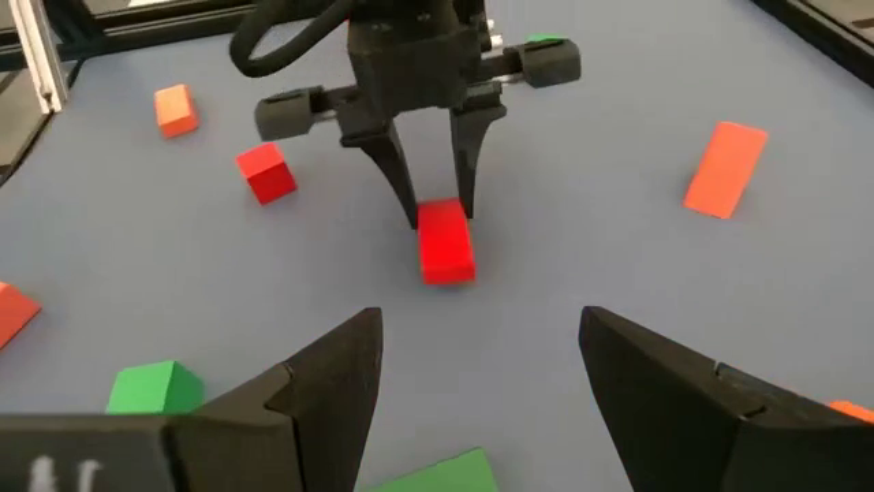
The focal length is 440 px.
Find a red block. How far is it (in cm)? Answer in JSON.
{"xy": [265, 171], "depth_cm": 31.1}
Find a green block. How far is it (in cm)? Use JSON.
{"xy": [156, 388], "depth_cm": 21.4}
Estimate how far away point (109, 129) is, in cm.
40.6
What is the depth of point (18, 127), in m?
0.419
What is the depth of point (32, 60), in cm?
43.1
